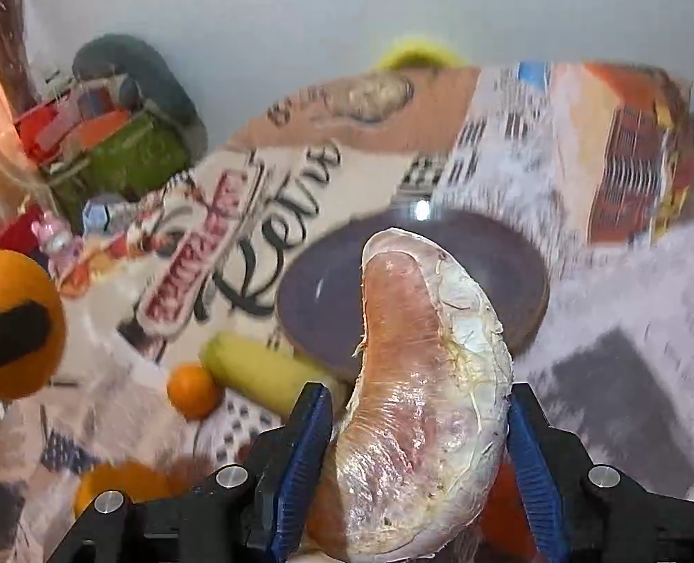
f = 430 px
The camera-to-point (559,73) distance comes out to 19 in.
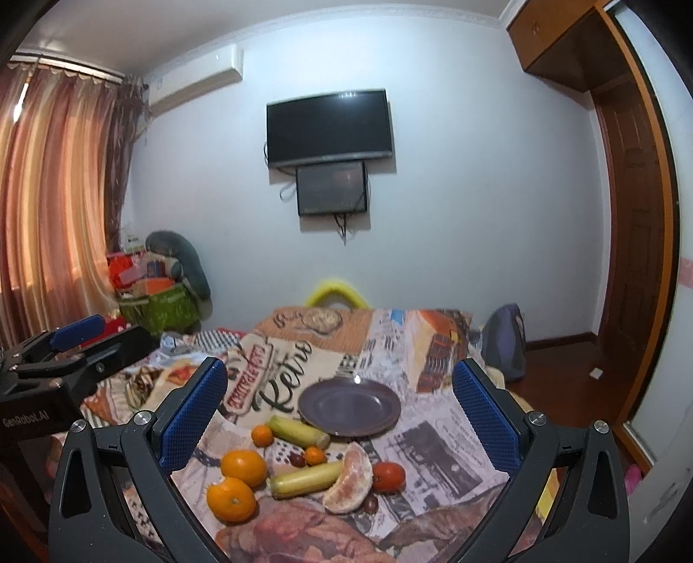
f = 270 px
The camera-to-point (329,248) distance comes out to 62 in.
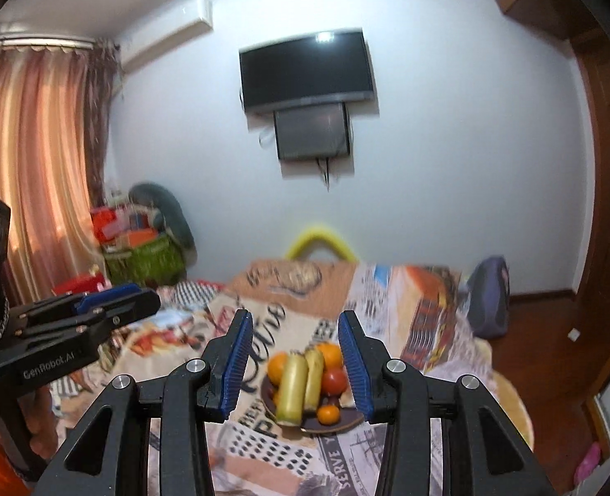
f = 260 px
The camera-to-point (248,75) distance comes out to 48 in.
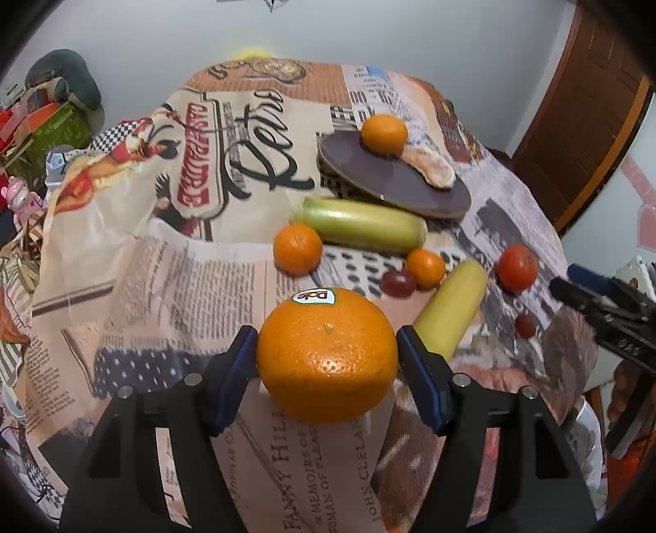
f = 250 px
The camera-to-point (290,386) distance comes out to 4 in.
